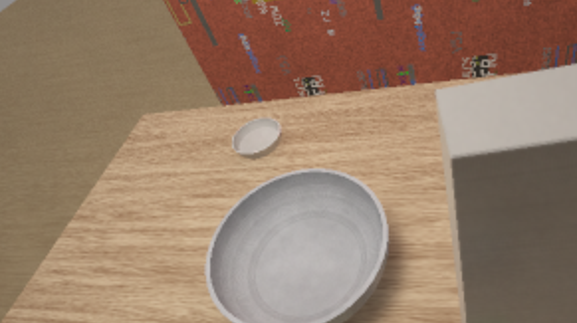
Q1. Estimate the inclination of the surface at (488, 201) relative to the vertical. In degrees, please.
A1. 0°

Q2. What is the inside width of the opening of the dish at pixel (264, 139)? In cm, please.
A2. 7 cm

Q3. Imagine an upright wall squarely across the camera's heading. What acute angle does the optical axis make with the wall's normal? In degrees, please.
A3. 42°

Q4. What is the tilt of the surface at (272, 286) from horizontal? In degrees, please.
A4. 0°

